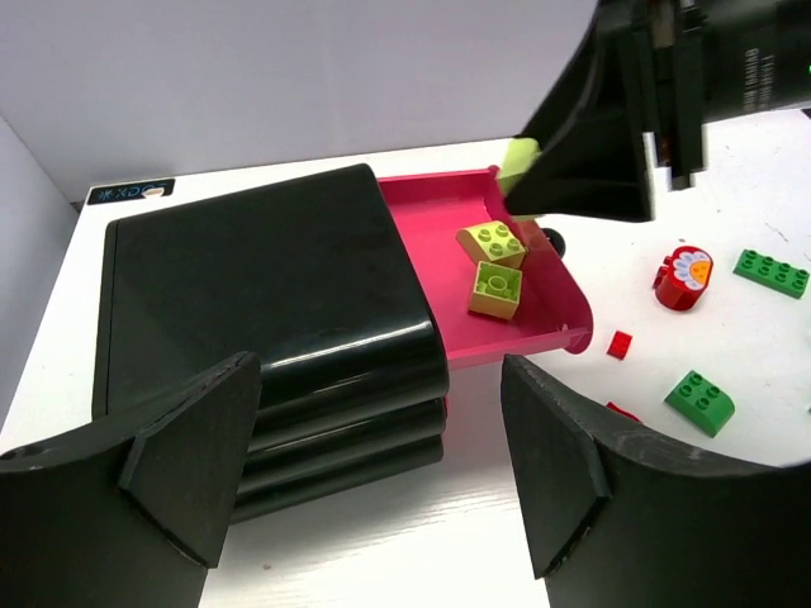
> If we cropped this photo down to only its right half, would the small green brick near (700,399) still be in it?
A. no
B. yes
B. yes
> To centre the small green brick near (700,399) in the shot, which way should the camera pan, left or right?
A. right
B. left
A. right
